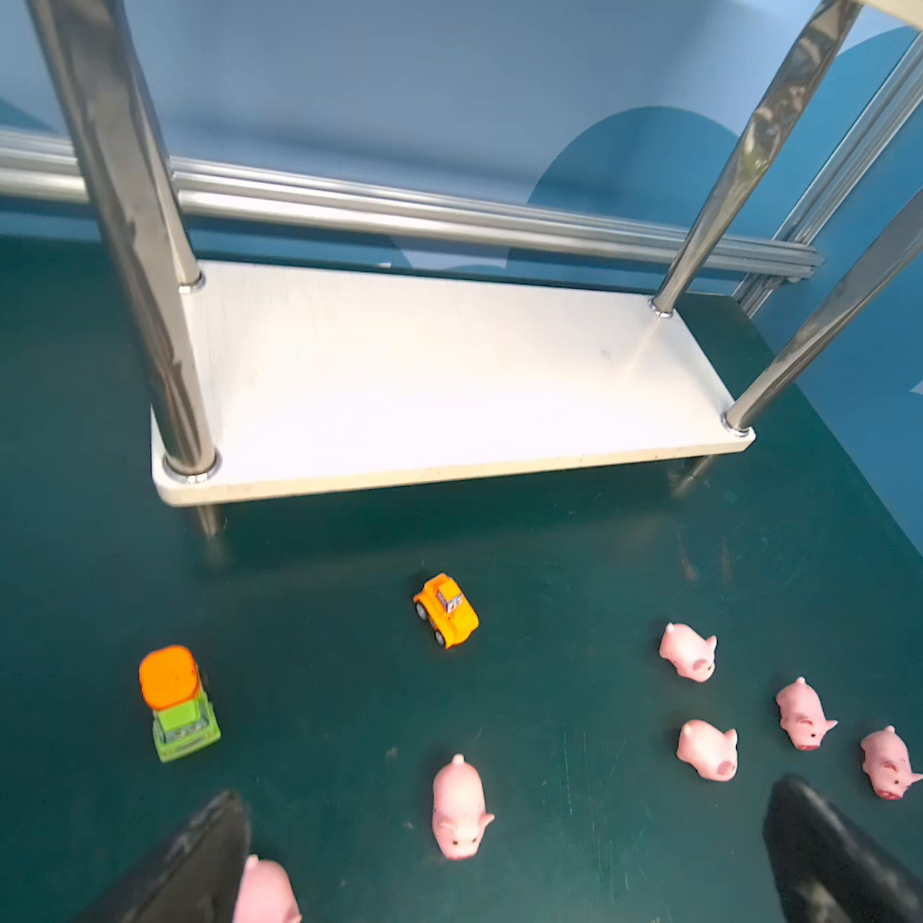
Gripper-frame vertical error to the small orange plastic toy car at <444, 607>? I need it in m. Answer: 0.126 m down
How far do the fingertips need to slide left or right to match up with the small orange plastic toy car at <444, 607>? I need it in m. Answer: 0.037 m to the left
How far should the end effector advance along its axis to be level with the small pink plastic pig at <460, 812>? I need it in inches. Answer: Roughly 5.1 in
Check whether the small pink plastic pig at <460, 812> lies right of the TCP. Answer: No
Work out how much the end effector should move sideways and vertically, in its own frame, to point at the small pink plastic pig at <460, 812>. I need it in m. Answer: 0.022 m to the left; 0.188 m down
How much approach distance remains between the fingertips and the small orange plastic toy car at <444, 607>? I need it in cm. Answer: Roughly 22.5 cm
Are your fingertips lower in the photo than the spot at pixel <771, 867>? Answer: No
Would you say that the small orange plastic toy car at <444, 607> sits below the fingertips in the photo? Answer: No
